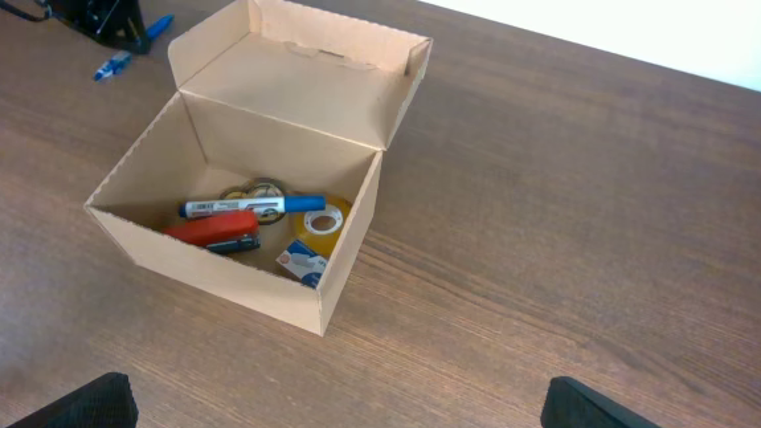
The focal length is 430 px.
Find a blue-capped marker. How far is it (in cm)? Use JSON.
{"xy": [286, 204], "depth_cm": 40.3}
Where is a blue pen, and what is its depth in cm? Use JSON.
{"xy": [113, 66], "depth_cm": 52.8}
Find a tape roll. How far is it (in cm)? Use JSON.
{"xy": [319, 225], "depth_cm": 41.1}
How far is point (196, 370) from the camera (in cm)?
36.0
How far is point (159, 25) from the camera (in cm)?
56.3
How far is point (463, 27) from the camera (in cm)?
59.0
